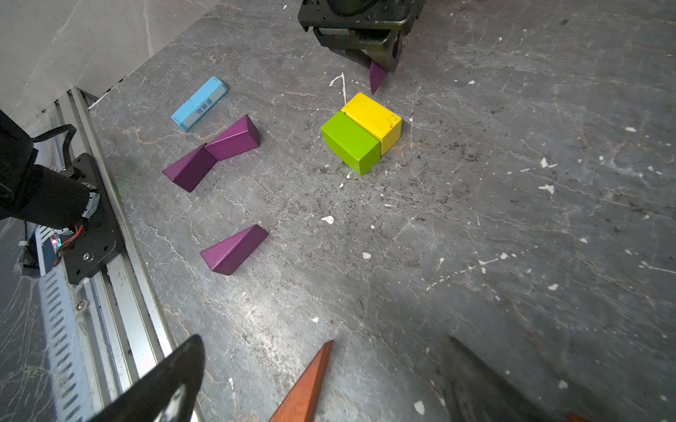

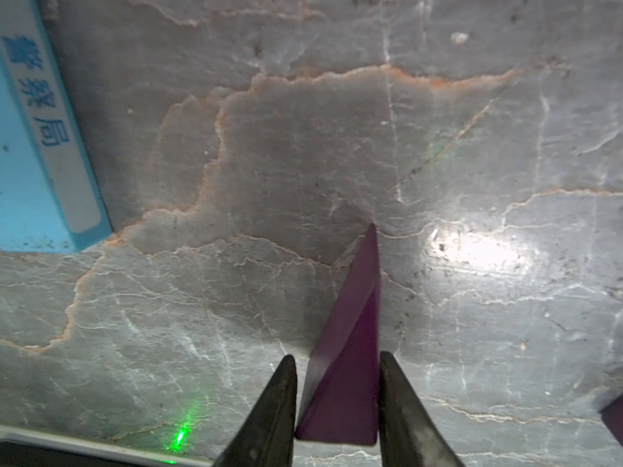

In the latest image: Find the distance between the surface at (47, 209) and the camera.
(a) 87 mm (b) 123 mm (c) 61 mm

(a) 87 mm

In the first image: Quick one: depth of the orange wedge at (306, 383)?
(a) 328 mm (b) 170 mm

(b) 170 mm

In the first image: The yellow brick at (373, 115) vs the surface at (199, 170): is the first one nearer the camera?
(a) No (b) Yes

(b) Yes

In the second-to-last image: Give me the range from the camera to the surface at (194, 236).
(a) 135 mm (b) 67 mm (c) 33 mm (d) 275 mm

(d) 275 mm

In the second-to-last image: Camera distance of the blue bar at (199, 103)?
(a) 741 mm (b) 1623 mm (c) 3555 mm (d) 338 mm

(d) 338 mm

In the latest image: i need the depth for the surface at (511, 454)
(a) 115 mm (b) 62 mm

(a) 115 mm

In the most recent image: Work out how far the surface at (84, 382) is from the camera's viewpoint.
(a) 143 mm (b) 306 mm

(a) 143 mm

